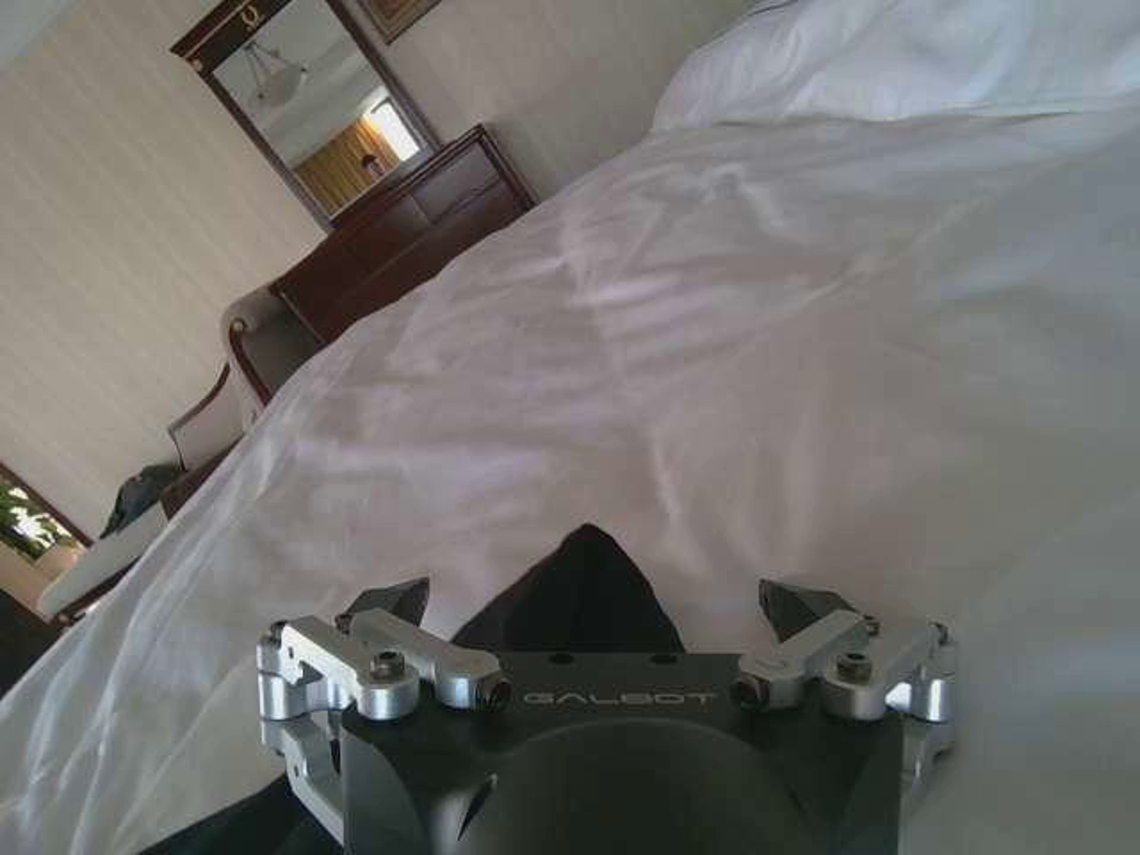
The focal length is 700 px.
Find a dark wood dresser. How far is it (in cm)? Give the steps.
Position in the image: (414, 223)
Opposite edges: (293, 310), (506, 162)
Apparent size = sqrt((506 - 293)^2 + (310 - 162)^2) = 259 px
True size: about 114.4 cm
Depth = focal length * true size / apparent size = 700 * 114.4 / 259 = 309.2 cm
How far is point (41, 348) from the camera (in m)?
3.59
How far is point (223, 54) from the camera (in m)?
3.02
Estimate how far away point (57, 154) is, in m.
3.22
